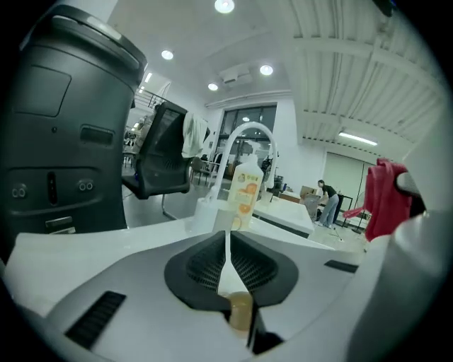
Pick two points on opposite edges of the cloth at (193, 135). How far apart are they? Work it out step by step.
Physical size ≈ 14.0 cm
Endpoints: (183, 134), (204, 137)
Size in pixels = √((204 − 183)² + (137 − 134)²) = 21 px
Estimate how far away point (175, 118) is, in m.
0.575
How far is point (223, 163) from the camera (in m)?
0.269
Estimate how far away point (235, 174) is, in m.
0.363
